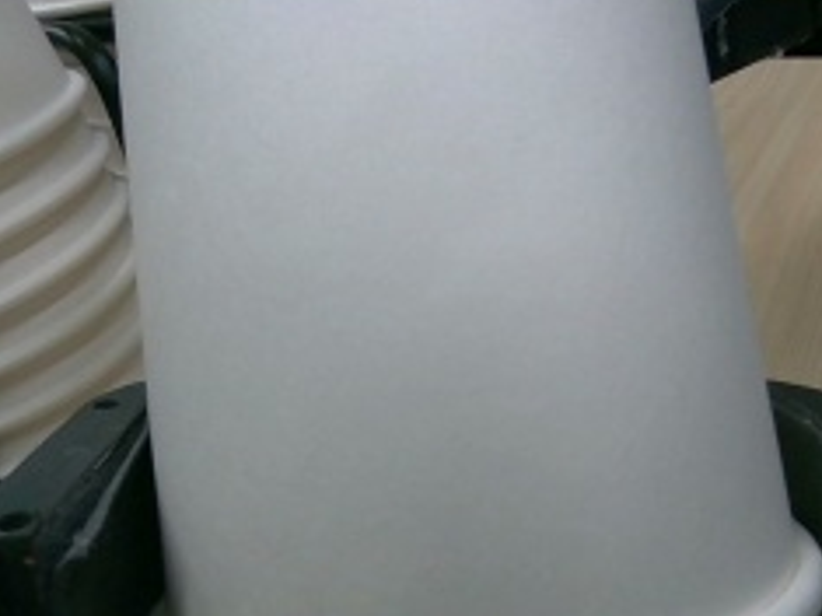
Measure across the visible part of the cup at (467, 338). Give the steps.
True span ≈ 6.0 cm
Edges: (145, 357), (753, 322)
Span in pixels = √((753 - 145)² + (357 - 322)²) = 609 px
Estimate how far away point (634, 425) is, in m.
0.063
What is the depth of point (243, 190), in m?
0.064
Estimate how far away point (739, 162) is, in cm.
35.6
